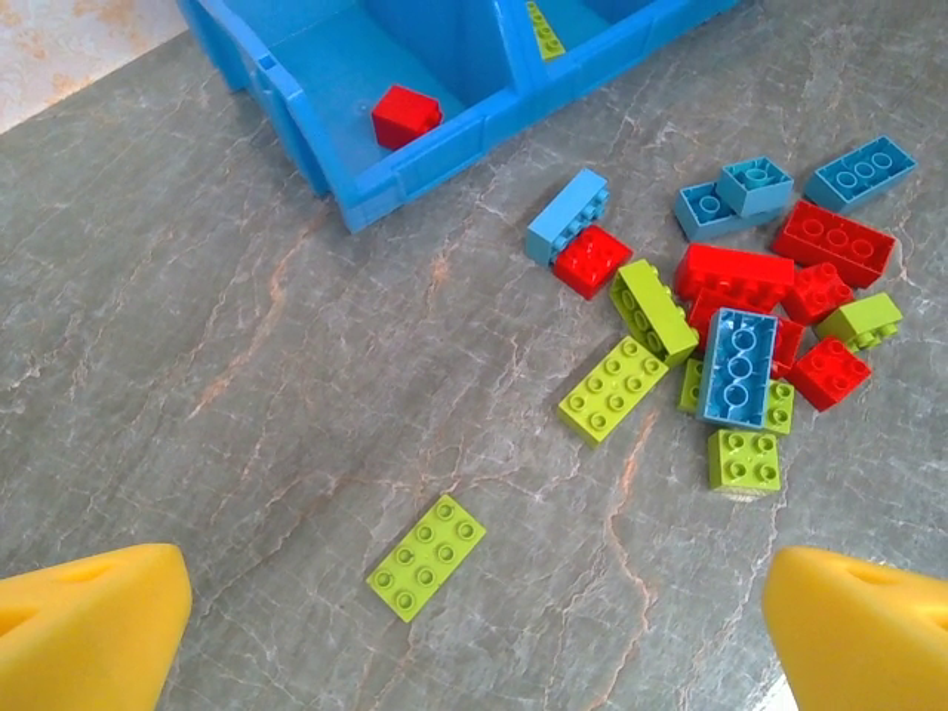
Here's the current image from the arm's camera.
Input: A vertical line sweeps across the photo from left to right. Which does it reach last, the long blue brick at (x=578, y=206) or the yellow-green lego at (x=430, y=554)?
Options: the long blue brick | the yellow-green lego
Output: the long blue brick
Input: If you cut the photo vertically between the long blue brick at (x=578, y=206) and the yellow-green lego at (x=430, y=554), would the yellow-green lego at (x=430, y=554) be on the right-hand piece?
Options: no | yes
Output: no
Input: If the green brick at (x=656, y=322) were shoved to the left across the picture, would it head toward the middle or the edge?
Options: the middle | the edge
Output: the middle
Input: With y pointing up, when moving the mouse from the yellow-green lego at (x=430, y=554) to the long blue brick at (x=578, y=206), is the vertical offset positive or negative?
Options: negative | positive
Output: positive
